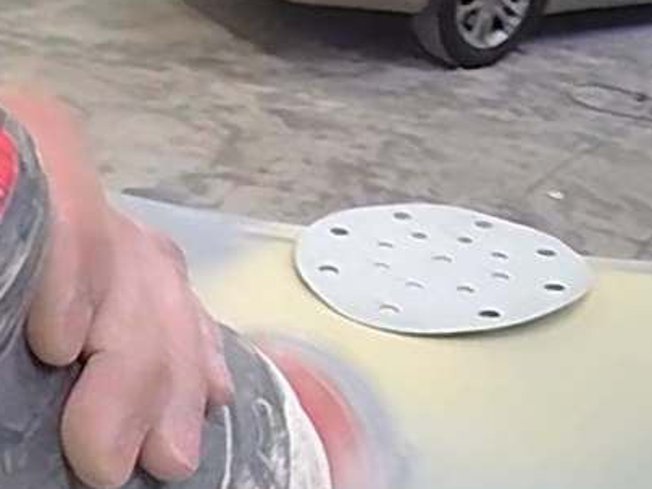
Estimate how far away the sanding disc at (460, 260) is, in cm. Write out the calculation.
Edge pixels: (294, 267), (590, 267)
True size ~ 15.2 cm
Size in pixels = 590 - 294 = 296 px
Focal length ~ 900 px
Distance from the camera = focal length * true size / size in pixels = 900 * 15.2 / 296 = 46.2 cm
